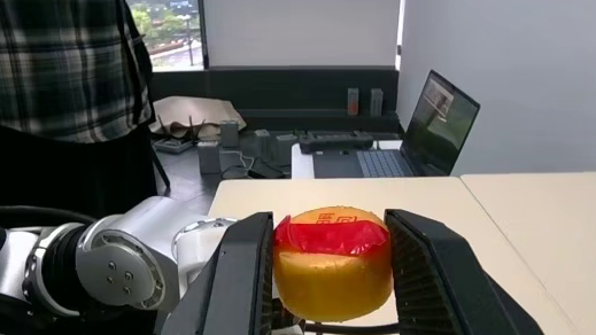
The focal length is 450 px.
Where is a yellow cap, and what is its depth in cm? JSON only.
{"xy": [331, 263], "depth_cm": 9.1}
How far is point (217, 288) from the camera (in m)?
0.069
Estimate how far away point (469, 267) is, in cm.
7.2
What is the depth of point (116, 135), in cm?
74.7
